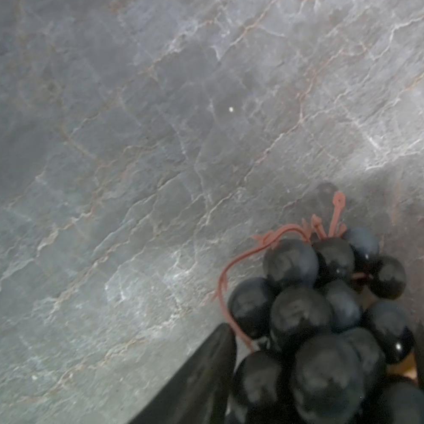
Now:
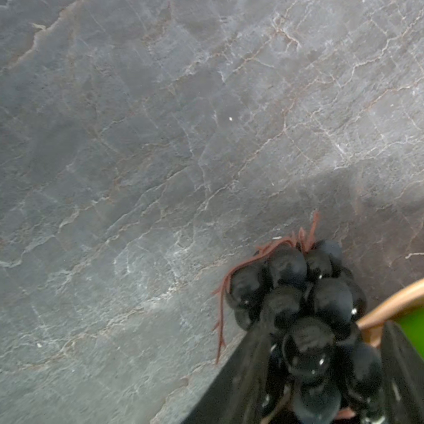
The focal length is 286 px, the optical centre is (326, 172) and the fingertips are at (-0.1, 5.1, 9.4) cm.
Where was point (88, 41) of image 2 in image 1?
[41, 14]
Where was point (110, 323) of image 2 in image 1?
[109, 354]
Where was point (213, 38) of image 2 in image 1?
out of view
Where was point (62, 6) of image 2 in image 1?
out of view
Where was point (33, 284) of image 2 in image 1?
[18, 313]
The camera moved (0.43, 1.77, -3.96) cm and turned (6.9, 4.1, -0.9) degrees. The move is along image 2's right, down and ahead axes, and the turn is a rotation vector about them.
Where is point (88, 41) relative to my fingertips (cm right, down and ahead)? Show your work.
In image 1: (41, 14)
Lens distortion: small
Corrected for the turn = (41, 14) rotated by (-6.9, -4.1, 0.9) degrees = (19, 42)
Shift in x = 19 - 88 = -69 px
Pixels from centre = 19 - 326 = -307 px
Depth = (focal length · move right - pixels from centre · move ahead) / shift = (286 · 0.43 - (-307) · (-3.96)) / (-69) = (122.98 - 1215.72) / (-69) = -1092.74 / (-69) = 15.8 cm
Right of the camera ≈ -13.2 cm
Down from the camera ≈ -6.8 cm
Offset = (right, down, depth) - fingertips = (-13.2, -6.8, 15.8) - (-0.1, 5.1, 9.4) = (-13.1, -11.9, 6.4) cm
Would the fingertips close on that exact spot? no
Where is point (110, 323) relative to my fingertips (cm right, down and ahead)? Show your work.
In image 1: (109, 354)
Lens distortion: small
Corrected for the turn = (109, 354) rotated by (-6.9, -4.1, 0.9) degrees = (48, 417)
Shift in y = 417 - 323 = 94 px
Pixels from centre = 417 - 172 = 245 px
Depth = (focal length · move down - pixels from centre · move ahead) / shift = (286 · 1.77 - 245 · (-3.96)) / 94 = (506.22 - (-970.2)) / 94 = 1476.42 / 94 = 15.7 cm
Right of the camera ≈ -11.9 cm
Down from the camera ≈ 7.7 cm
Offset = (right, down, depth) - fingertips = (-11.9, 7.7, 15.7) - (-0.1, 5.1, 9.4) = (-11.8, 2.6, 6.3) cm
Would the fingertips close on that exact spot? no
